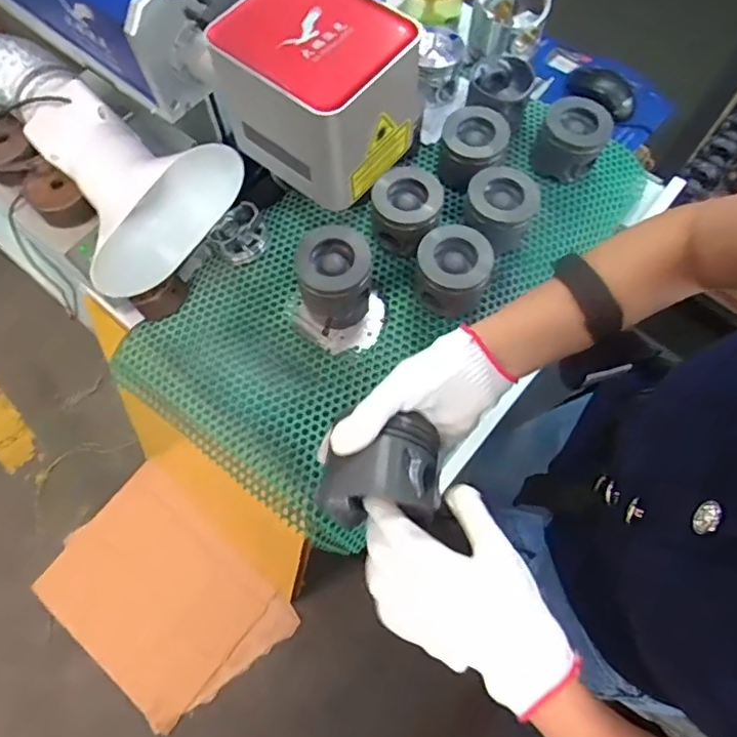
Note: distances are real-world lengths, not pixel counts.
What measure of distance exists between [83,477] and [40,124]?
113.8cm

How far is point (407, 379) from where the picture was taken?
1.445 feet

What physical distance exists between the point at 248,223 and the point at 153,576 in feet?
3.183

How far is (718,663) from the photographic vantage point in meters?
0.266

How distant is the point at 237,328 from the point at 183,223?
0.548ft

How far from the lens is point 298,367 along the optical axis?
0.711 metres

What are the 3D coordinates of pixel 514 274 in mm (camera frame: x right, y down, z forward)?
(196, -128, 770)

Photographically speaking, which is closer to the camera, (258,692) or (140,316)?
(140,316)

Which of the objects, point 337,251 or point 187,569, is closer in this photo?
point 337,251

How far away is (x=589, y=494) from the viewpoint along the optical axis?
47.4 cm

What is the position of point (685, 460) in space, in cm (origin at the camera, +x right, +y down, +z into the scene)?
(16.1, 4.7, 29.7)

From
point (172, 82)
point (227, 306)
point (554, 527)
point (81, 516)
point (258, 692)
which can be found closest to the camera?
point (172, 82)

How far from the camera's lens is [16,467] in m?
1.485

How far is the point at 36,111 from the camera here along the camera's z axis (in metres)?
0.561

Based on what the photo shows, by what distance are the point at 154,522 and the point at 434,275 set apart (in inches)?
41.13

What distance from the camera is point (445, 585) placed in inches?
16.23

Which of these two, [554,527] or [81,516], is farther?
[81,516]

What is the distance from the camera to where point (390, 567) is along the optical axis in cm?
42.1

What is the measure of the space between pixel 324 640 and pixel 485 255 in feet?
3.378

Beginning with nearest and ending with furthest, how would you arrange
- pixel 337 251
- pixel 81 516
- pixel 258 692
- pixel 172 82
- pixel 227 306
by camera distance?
pixel 172 82 → pixel 337 251 → pixel 227 306 → pixel 258 692 → pixel 81 516

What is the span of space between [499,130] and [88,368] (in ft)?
4.122

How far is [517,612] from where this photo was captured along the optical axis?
15.77 inches

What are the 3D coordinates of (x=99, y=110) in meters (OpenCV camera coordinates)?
(-0.264, -0.254, 0.542)
